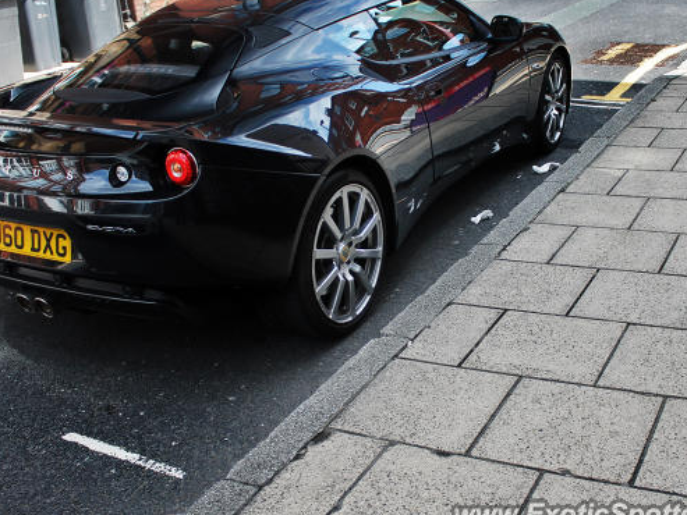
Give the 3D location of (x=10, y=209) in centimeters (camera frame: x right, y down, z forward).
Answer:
(-135, -19, 363)

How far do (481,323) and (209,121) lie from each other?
4.93 ft

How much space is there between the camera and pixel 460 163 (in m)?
5.14

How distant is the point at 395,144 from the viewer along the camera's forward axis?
4.37 m

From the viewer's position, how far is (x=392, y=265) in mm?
4989

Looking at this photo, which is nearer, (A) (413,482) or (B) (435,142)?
(A) (413,482)

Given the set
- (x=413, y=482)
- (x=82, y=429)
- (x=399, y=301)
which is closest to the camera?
(x=413, y=482)

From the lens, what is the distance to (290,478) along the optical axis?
3.03m

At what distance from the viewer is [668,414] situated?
3194 mm

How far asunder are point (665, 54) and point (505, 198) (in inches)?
218

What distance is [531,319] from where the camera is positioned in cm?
403

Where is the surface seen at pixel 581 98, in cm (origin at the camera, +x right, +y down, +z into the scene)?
(225, -151, 847)

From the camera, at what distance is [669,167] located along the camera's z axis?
597 centimetres

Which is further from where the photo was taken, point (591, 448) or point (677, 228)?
point (677, 228)

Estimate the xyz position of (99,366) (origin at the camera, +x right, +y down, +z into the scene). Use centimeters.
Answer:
(-110, 49, 406)

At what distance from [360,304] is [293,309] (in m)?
0.51

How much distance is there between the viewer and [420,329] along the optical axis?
4005 mm

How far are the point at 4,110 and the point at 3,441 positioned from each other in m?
1.41

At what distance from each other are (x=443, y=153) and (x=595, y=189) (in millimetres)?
1304

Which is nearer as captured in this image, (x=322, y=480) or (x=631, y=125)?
(x=322, y=480)

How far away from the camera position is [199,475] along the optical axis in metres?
3.23

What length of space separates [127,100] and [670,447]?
98.8 inches

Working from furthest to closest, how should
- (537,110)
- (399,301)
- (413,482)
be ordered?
(537,110) → (399,301) → (413,482)
